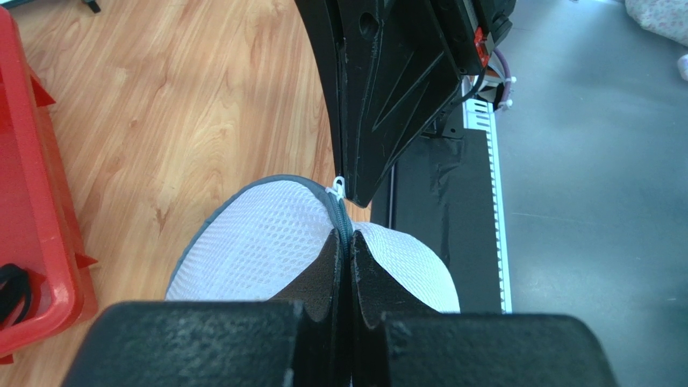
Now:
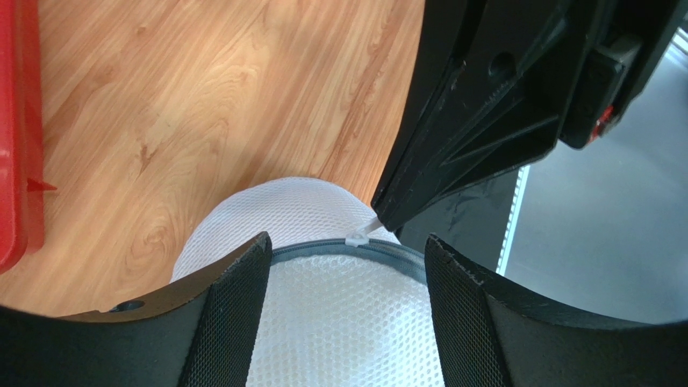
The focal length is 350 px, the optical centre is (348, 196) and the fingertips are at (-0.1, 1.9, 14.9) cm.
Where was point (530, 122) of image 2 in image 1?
[425, 66]
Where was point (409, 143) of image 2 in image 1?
[340, 120]
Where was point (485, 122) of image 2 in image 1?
[392, 81]
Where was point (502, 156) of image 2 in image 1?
[425, 106]
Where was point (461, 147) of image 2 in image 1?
[383, 108]
